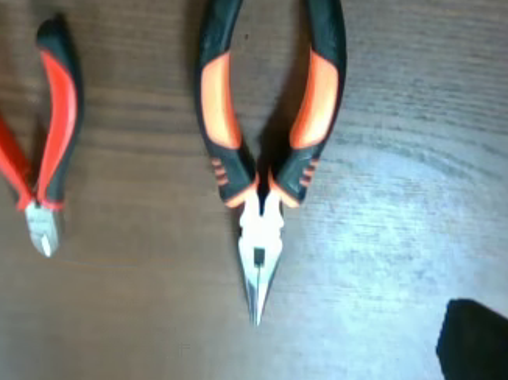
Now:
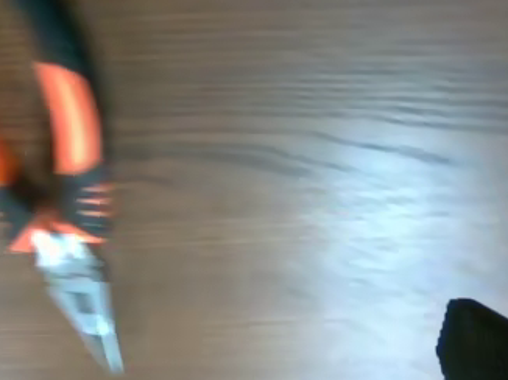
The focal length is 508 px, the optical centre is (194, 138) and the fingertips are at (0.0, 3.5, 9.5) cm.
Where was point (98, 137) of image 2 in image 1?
[328, 122]
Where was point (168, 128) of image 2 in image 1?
[373, 123]
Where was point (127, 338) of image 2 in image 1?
[272, 294]
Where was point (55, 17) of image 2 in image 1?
[332, 22]
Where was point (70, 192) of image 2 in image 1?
[290, 162]
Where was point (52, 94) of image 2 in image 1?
[312, 81]
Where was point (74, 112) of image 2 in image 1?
[320, 99]
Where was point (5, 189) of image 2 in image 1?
[240, 152]
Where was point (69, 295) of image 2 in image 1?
[252, 249]
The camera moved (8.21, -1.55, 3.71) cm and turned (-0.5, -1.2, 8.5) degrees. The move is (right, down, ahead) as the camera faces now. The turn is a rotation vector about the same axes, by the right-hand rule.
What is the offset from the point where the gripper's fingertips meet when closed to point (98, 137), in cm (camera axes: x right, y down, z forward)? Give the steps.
Match in image 1: (328, 122)
Lens distortion: small
With the camera's turn undone = (328, 122) rotated by (0.5, 1.2, -8.5) degrees = (335, 97)
Disparity in x = 335 - 98 = 237 px
Pixels from centre = 335 - 194 = 141 px
Depth = (focal length * move right - pixels from centre * move ahead) / disparity = (508 * 8.21 - 141 * 3.71) / 237 = (4170.68 - 523.11) / 237 = 3647.57 / 237 = 15.4 cm
Right of the camera = (x - centre x) * depth / focal length = (98 - 194) * 15.4 / 508 = -2.9 cm
Down from the camera = (y - centre y) * depth / focal length = (137 - 138) * 15.4 / 508 = 0.0 cm
Offset = (right, down, depth) - fingertips = (-2.9, 0.0, 15.4) - (0.0, 3.5, 9.5) = (-2.9, -3.5, 5.9) cm
Between the fingers? no
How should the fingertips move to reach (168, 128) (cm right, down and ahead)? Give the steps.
Match in image 1: (373, 123)
Lens distortion: small
With the camera's turn undone = (373, 123) rotated by (0.5, 1.2, -8.5) degrees = (381, 91)
Disparity in x = 381 - 168 = 213 px
Pixels from centre = 381 - 194 = 187 px
Depth = (focal length * move right - pixels from centre * move ahead) / disparity = (508 * 8.21 - 187 * 3.71) / 213 = (4170.68 - 693.77) / 213 = 3476.91 / 213 = 16.3 cm
Right of the camera = (x - centre x) * depth / focal length = (168 - 194) * 16.3 / 508 = -0.8 cm
Down from the camera = (y - centre y) * depth / focal length = (128 - 138) * 16.3 / 508 = -0.3 cm
Offset = (right, down, depth) - fingertips = (-0.8, -0.3, 16.3) - (0.0, 3.5, 9.5) = (-0.8, -3.8, 6.8) cm
Between the fingers? no
